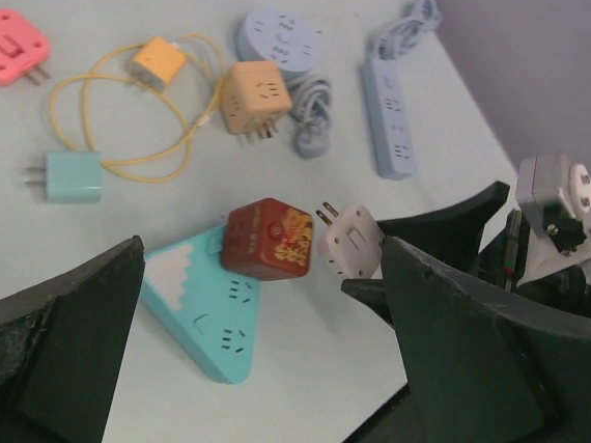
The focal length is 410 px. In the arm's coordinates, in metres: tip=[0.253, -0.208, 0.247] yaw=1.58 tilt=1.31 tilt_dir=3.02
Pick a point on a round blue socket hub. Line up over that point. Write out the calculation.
Round blue socket hub: at (275, 35)
Spot straight below the gripper: (150, 311)
Gap right in the image ~ 0.110 m
Gap up in the image ~ 0.323 m
Image right, in the arm's axes = (cos(yaw), sin(yaw)) = (cos(1.58), sin(1.58)) = (-0.009, 1.000)
Image up, in the arm's axes = (-sin(yaw), cos(yaw)) = (-1.000, -0.009)
Move = gap right * image right + gap up * image up = 0.110 * (-0.009, 1.000) + 0.323 * (-1.000, -0.009) = (-0.324, 0.107) m
Goal = tip + move = (0.253, -0.208) + (-0.324, 0.107) = (-0.071, -0.101) m
Distance to move = sqrt((-0.324)**2 + 0.107**2) = 0.341 m
Already lined up (within 0.02 m)? 0.341 >= 0.02, so no
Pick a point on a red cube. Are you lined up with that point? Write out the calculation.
Red cube: at (268, 243)
Spot straight below the gripper: (150, 311)
Gap right in the image ~ 0.072 m
Gap up in the image ~ 0.048 m
Image right, in the arm's axes = (cos(yaw), sin(yaw)) = (cos(1.58), sin(1.58)) = (-0.009, 1.000)
Image up, in the arm's axes = (-sin(yaw), cos(yaw)) = (-1.000, -0.009)
Move = gap right * image right + gap up * image up = 0.072 * (-0.009, 1.000) + 0.048 * (-1.000, -0.009) = (-0.049, 0.072) m
Goal = tip + move = (0.253, -0.208) + (-0.049, 0.072) = (0.204, -0.136) m
Distance to move = sqrt((-0.049)**2 + 0.072**2) = 0.087 m
Lined up (within 0.02 m)? 0.087 >= 0.02, so no
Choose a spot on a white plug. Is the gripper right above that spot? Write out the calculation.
White plug: at (350, 241)
Spot straight below the gripper: (150, 311)
Gap right in the image ~ 0.152 m
Gap up in the image ~ 0.059 m
Image right, in the arm's axes = (cos(yaw), sin(yaw)) = (cos(1.58), sin(1.58)) = (-0.009, 1.000)
Image up, in the arm's axes = (-sin(yaw), cos(yaw)) = (-1.000, -0.009)
Move = gap right * image right + gap up * image up = 0.152 * (-0.009, 1.000) + 0.059 * (-1.000, -0.009) = (-0.060, 0.151) m
Goal = tip + move = (0.253, -0.208) + (-0.060, 0.151) = (0.193, -0.057) m
Distance to move = sqrt((-0.060)**2 + 0.151**2) = 0.162 m
Lined up (within 0.02 m)? 0.162 >= 0.02, so no
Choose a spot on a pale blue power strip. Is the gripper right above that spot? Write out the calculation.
Pale blue power strip: at (205, 303)
Spot straight below the gripper: (150, 311)
Gap right in the image ~ 0.042 m
Gap up in the image ~ 0.008 m
Image right, in the arm's axes = (cos(yaw), sin(yaw)) = (cos(1.58), sin(1.58)) = (-0.009, 1.000)
Image up, in the arm's axes = (-sin(yaw), cos(yaw)) = (-1.000, -0.009)
Move = gap right * image right + gap up * image up = 0.042 * (-0.009, 1.000) + 0.008 * (-1.000, -0.009) = (-0.008, 0.042) m
Goal = tip + move = (0.253, -0.208) + (-0.008, 0.042) = (0.245, -0.166) m
Distance to move = sqrt((-0.008)**2 + 0.042**2) = 0.043 m
Lined up (within 0.02 m)? 0.043 >= 0.02, so no
